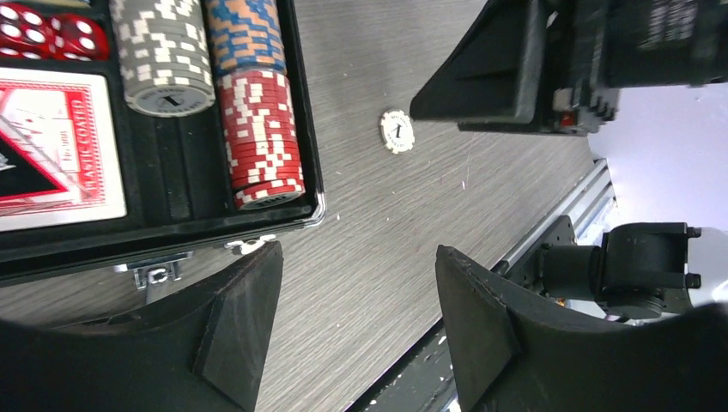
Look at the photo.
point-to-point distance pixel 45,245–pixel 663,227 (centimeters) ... 45
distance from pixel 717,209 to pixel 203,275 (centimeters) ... 72
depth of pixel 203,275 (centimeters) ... 21
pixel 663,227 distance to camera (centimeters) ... 35
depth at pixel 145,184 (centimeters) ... 18
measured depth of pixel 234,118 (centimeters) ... 19
